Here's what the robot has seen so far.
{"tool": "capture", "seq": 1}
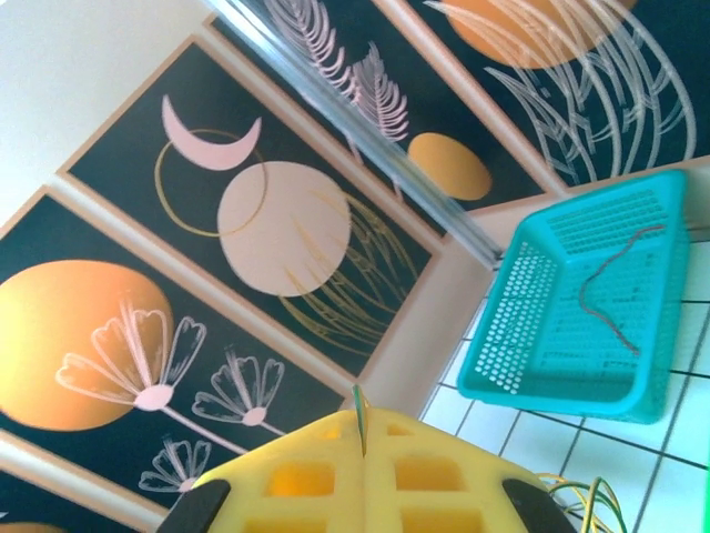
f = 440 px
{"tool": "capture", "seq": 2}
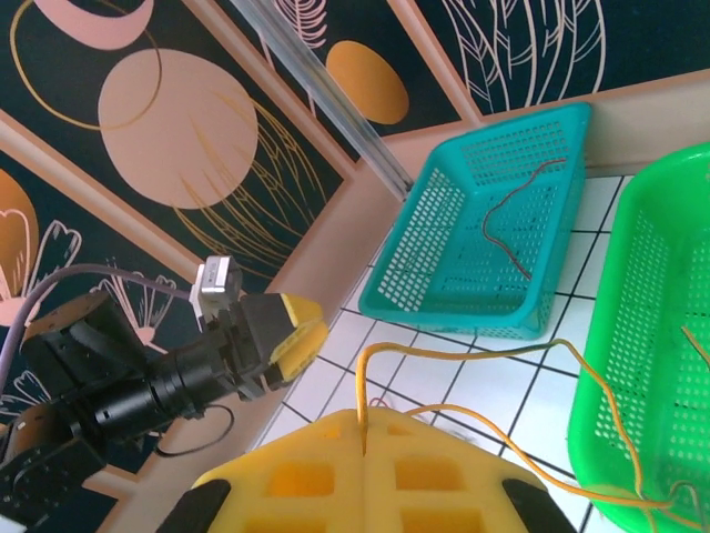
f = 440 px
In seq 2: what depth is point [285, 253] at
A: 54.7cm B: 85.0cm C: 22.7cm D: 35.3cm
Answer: B
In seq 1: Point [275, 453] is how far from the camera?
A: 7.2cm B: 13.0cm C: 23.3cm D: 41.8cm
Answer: A
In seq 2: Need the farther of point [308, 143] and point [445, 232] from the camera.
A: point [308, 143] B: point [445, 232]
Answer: A
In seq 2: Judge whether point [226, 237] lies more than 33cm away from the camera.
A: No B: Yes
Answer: B
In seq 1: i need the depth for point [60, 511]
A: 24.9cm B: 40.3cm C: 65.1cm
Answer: C
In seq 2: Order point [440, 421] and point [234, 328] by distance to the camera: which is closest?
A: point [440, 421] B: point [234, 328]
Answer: B
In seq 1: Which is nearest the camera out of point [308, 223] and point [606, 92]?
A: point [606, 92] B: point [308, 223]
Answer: A
